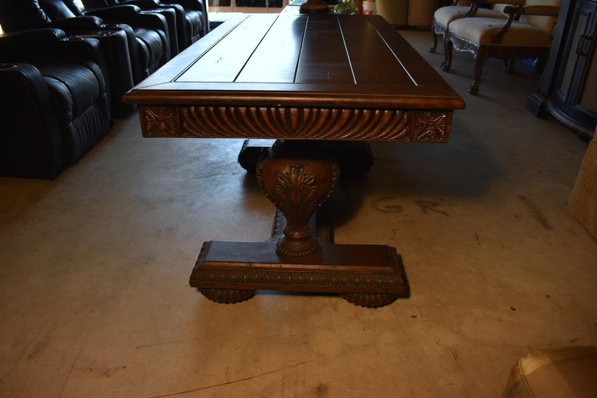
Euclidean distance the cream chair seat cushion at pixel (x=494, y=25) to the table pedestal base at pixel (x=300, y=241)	2.82m
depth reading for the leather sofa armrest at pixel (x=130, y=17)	4.72m
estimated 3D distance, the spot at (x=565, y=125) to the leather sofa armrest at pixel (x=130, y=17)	2.92m
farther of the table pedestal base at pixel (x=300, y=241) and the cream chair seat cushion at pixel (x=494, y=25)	The cream chair seat cushion
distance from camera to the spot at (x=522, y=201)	3.05m
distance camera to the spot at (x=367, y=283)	2.31m
